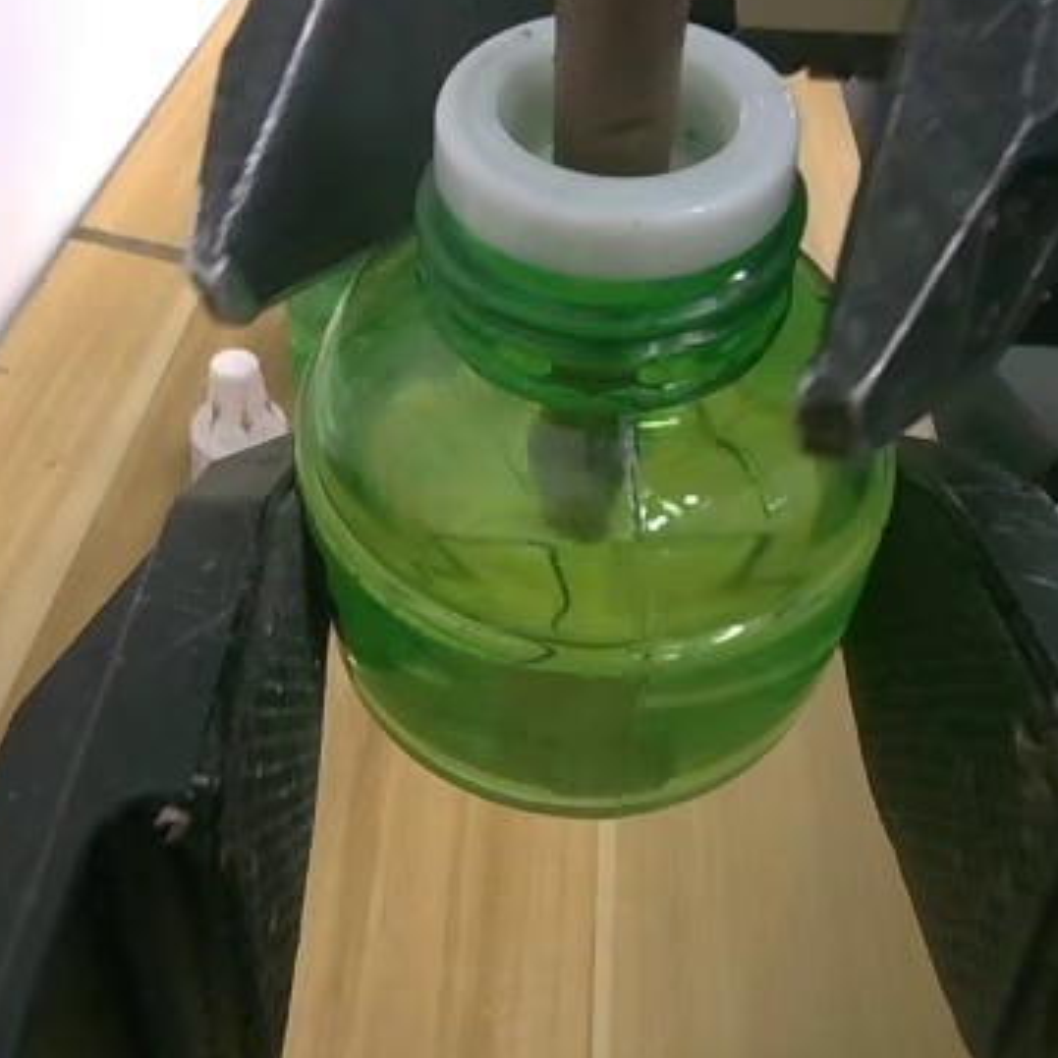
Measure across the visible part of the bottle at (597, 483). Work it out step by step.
Physical size ~ 5.3 cm
Opposite edges: (477, 48), (684, 796)
Size in pixels = sqrt((684 - 477)**2 + (796 - 48)**2) = 776 px
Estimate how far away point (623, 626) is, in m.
0.07
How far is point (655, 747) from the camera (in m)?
0.08
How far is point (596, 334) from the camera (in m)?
0.06
